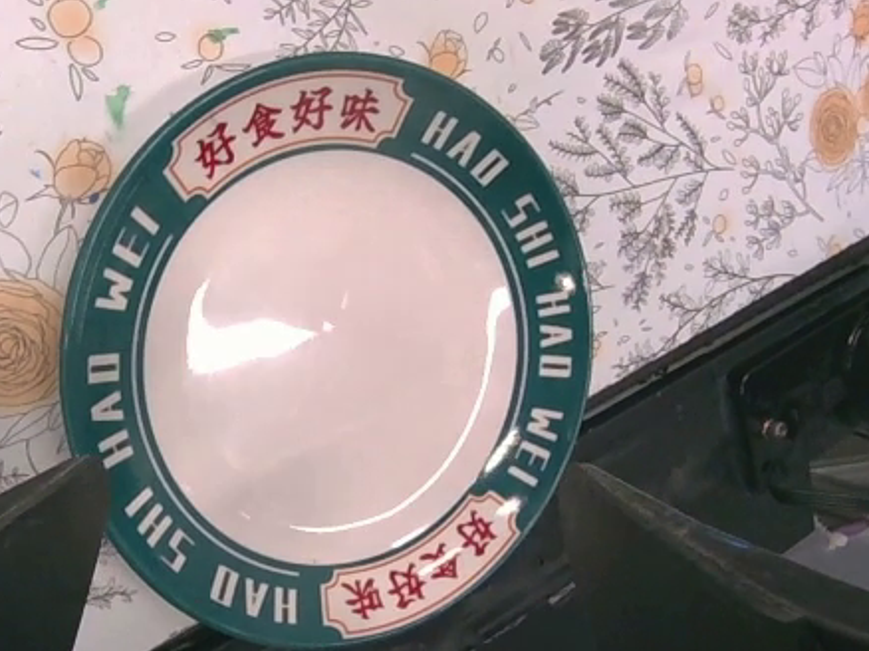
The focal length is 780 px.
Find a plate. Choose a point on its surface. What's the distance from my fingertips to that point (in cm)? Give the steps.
Where the fingertips would meet: at (330, 482), depth ~ 14.9 cm
Plate: at (328, 326), depth ~ 27.8 cm
Forward = object depth - fingertip depth = 27.8 - 14.9 = 12.9 cm
Right of the fingertips ~ -0.2 cm
Down from the fingertips ~ -4.0 cm
Straight-line distance = sqrt(forward**2 + right**2 + down**2) = sqrt(12.9**2 + (-0.2)**2 + (-4.0)**2) = 13.5 cm
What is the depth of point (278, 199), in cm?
26.2
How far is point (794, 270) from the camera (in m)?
0.397
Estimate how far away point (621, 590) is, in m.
0.118
